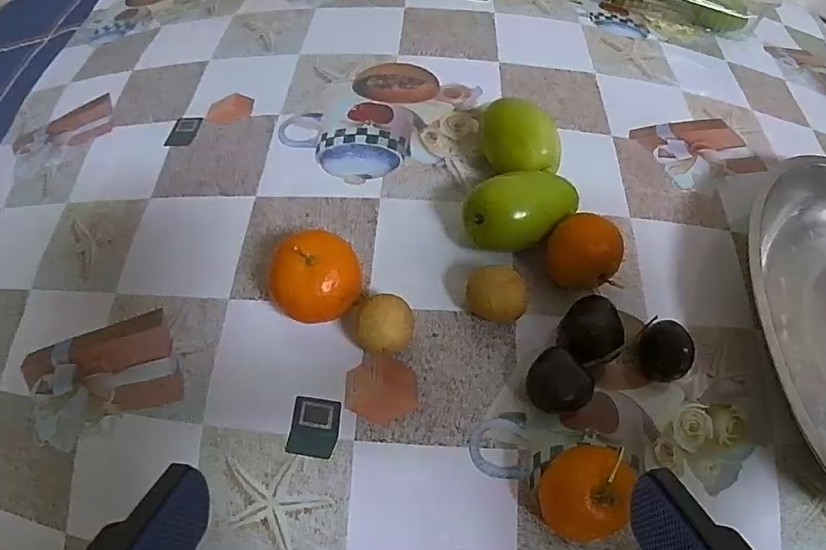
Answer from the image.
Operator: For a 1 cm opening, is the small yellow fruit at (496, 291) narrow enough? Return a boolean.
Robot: False
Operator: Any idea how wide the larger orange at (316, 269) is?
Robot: Approx. 3.8 cm.
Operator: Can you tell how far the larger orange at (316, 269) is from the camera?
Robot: Approx. 20.3 cm.
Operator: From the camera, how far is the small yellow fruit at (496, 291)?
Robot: Approx. 21.0 cm.
